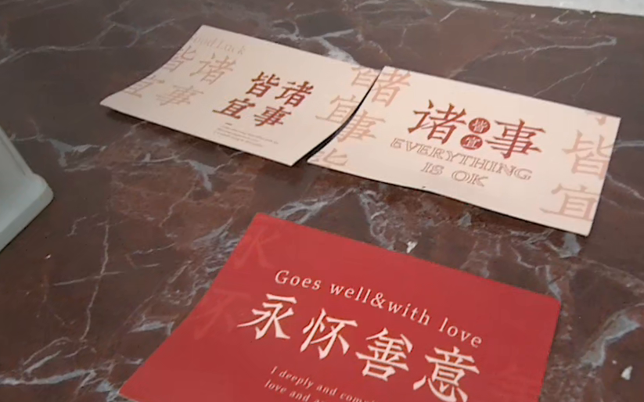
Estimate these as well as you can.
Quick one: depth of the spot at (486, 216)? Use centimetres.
24.2 centimetres.
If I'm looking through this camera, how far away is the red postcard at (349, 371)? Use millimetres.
199 millimetres.
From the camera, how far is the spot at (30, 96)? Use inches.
15.2 inches.
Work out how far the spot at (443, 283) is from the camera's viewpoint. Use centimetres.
21.6 centimetres.
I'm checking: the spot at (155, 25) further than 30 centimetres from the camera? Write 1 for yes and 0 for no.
1
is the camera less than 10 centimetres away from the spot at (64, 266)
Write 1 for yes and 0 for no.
0
